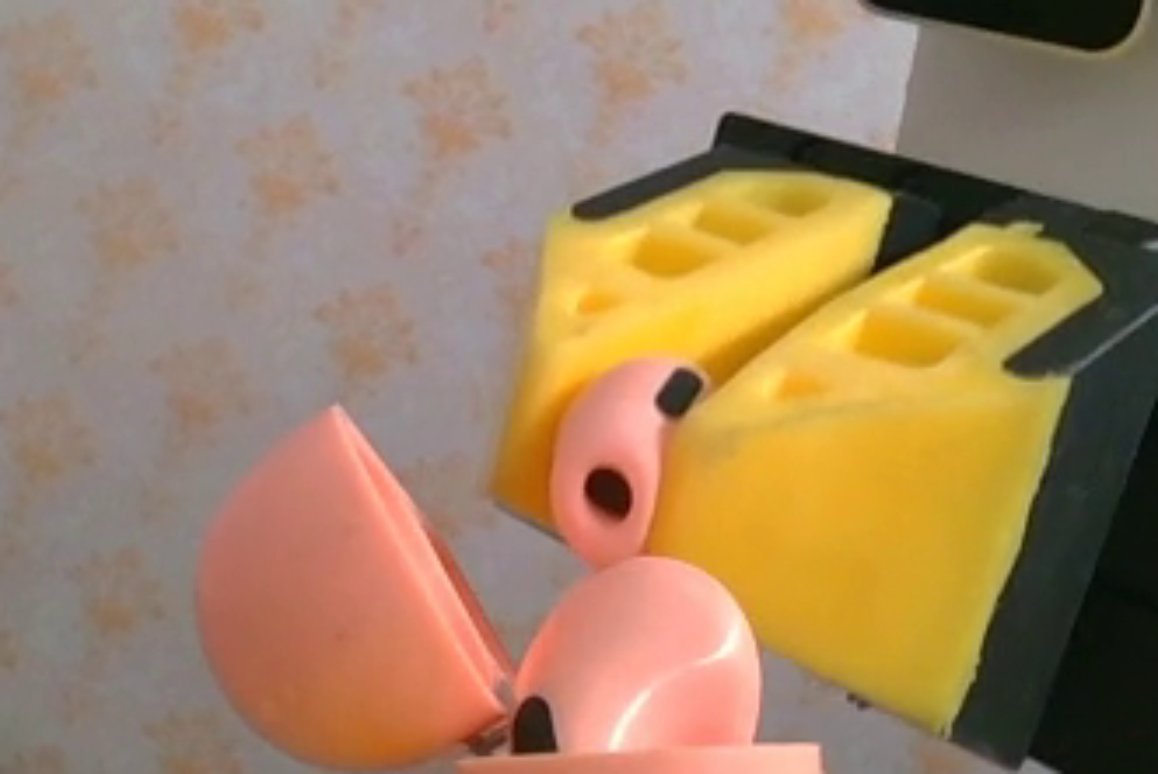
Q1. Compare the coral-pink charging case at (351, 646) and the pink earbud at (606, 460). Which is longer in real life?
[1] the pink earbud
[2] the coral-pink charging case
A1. [2] the coral-pink charging case

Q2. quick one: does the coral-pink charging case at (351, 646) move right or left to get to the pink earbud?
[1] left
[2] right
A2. [2] right

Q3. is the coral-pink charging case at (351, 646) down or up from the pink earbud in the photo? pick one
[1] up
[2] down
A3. [2] down

